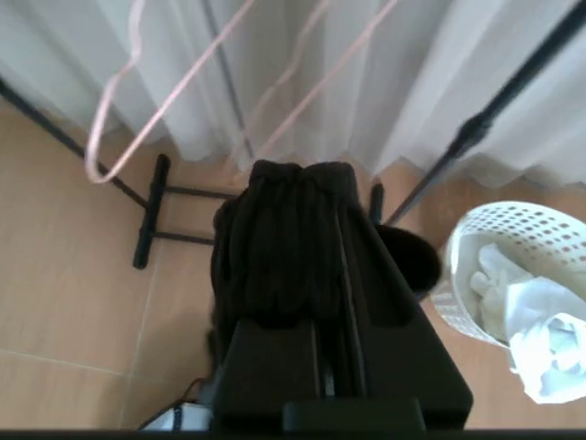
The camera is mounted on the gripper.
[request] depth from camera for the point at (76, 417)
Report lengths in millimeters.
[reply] 1192mm.
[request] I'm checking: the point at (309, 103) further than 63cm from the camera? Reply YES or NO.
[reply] YES.
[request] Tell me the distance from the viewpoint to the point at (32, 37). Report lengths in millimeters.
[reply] 926mm.
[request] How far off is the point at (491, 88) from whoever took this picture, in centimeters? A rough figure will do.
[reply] 86cm.
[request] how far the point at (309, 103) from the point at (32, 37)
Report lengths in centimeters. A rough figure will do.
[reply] 68cm.
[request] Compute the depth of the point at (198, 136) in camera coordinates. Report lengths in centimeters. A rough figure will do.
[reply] 126cm.
